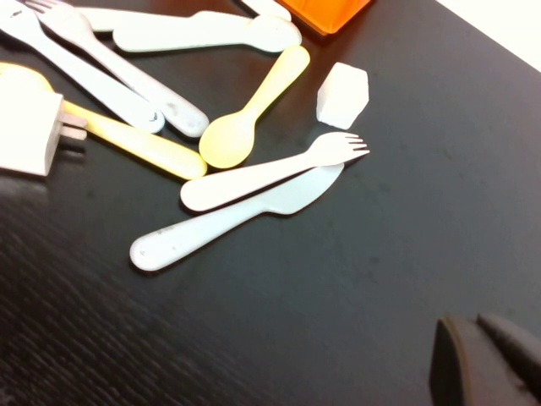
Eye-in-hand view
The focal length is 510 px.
What's the distance to the surface at <175, 301> from the camera position? Answer: 28.9cm.
I'd like to know the distance between the surface at <330, 228> and the surface at <251, 149>. Answer: 7.7cm.
What is the distance between the surface at <330, 359> and the surface at <253, 328>, measured point to point? Answer: 5.0cm.
Can you tell me which is farther away, the surface at <251, 149> or the surface at <253, 328>? Answer: The surface at <251, 149>.
what depth is the surface at <330, 359> at Answer: 30.3cm.
